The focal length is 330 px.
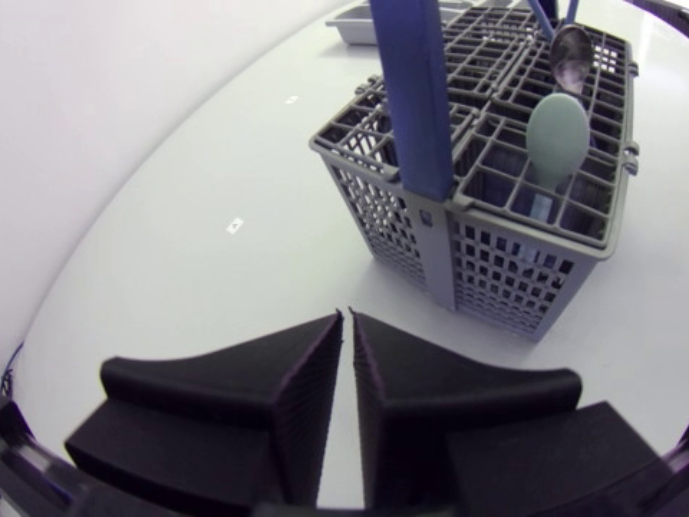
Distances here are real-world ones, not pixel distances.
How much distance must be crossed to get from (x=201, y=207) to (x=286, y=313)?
20.4cm

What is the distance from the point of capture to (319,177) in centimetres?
32.6

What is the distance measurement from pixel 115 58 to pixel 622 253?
757mm

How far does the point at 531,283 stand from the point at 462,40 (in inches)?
6.46

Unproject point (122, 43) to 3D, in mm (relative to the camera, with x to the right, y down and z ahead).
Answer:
(-414, -379, 393)

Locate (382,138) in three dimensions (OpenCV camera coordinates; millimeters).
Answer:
(19, -59, 152)

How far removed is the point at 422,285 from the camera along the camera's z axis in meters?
0.224

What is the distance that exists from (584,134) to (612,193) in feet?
0.092

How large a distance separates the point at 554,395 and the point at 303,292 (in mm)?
233

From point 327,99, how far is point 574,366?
1.367ft

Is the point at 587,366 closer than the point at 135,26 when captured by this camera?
Yes

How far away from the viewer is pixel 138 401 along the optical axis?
3.9 cm

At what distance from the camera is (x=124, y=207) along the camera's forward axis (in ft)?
1.512

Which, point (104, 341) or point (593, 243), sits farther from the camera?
point (104, 341)

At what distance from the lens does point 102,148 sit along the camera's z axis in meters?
0.460

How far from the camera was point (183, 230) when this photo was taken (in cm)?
36.2

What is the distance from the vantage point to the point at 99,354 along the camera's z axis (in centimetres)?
30.5

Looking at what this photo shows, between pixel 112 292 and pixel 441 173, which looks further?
pixel 112 292

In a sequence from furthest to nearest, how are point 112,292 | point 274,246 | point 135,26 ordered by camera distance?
point 135,26 > point 112,292 > point 274,246

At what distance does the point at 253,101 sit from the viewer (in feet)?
1.597

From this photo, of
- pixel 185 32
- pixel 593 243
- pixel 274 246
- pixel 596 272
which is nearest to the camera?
pixel 593 243

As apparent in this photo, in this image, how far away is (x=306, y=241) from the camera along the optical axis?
0.287m

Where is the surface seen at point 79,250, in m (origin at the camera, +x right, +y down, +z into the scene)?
(-0.494, -0.003, 0.459)
